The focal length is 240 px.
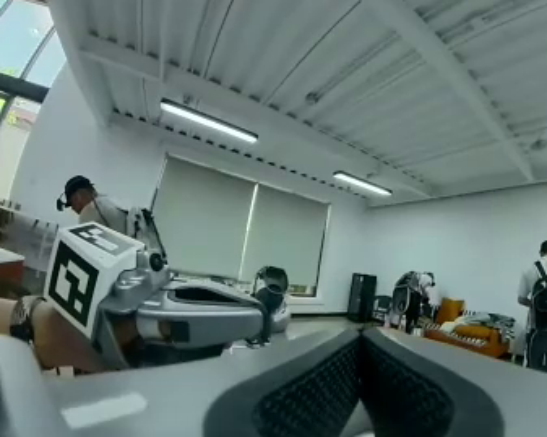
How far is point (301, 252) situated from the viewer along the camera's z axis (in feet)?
17.647

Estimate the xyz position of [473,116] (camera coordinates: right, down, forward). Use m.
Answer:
(2.008, -1.117, 1.863)

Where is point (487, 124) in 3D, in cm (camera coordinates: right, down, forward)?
(195.6, -93.3, 162.5)

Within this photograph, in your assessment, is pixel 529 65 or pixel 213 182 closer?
pixel 529 65

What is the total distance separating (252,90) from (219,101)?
39.0cm

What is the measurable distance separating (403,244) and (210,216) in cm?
390.0

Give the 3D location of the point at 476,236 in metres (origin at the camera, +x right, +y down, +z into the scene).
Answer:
(3.352, 0.341, 3.168)

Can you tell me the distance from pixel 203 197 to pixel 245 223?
0.937 metres

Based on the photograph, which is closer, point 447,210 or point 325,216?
point 447,210

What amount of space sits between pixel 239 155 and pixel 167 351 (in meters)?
4.882

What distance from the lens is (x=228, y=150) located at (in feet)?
15.712

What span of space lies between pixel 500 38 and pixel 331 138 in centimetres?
235.2

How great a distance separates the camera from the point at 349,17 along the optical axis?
141.3 centimetres

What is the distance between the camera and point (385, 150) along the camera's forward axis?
3.196 meters

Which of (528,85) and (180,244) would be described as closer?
(528,85)

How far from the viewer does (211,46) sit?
2120 mm

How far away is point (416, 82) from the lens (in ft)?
5.861

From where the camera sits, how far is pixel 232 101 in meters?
2.795

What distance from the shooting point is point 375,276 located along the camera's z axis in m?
5.103

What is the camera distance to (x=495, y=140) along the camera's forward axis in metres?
2.049

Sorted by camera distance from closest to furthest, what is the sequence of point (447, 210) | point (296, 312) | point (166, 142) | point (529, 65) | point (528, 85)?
point (529, 65) → point (528, 85) → point (447, 210) → point (166, 142) → point (296, 312)

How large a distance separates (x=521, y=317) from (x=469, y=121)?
3.027m

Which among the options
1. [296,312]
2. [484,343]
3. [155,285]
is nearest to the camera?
[155,285]
